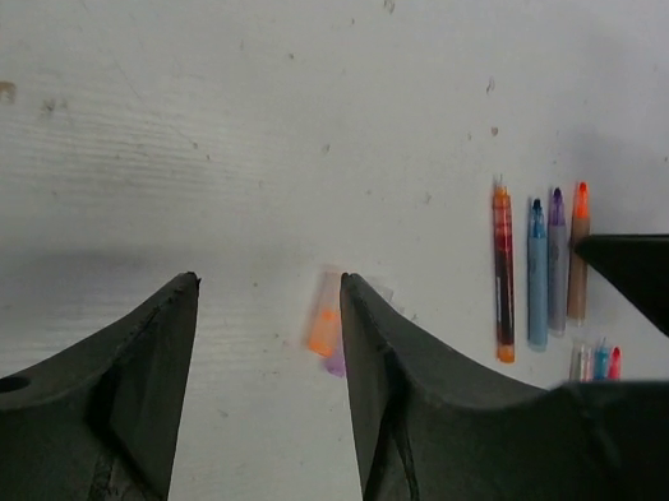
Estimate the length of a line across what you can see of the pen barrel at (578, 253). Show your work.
True size ≈ 7.8 cm
Opposite edges: (576, 320), (580, 218)
Apparent size = sqrt((580 - 576)^2 + (320 - 218)^2) = 102 px
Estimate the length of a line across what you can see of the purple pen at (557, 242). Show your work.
True size ≈ 10.3 cm
Opposite edges: (557, 188), (557, 334)
Apparent size = 334 - 188 = 146 px
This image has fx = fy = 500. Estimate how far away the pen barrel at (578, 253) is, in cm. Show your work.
Depth = focal length * true size / apparent size = 500 * 7.8 / 102 = 38.2 cm
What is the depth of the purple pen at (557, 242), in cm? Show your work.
Depth = focal length * true size / apparent size = 500 * 10.3 / 146 = 35.3 cm
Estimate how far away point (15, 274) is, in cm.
17.1
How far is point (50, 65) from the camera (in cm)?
17.2
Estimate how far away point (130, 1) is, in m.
0.185
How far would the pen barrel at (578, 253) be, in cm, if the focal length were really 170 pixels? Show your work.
Depth = focal length * true size / apparent size = 170 * 7.8 / 102 = 13.0 cm
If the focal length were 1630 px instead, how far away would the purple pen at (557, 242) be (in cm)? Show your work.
Depth = focal length * true size / apparent size = 1630 * 10.3 / 146 = 115.0 cm
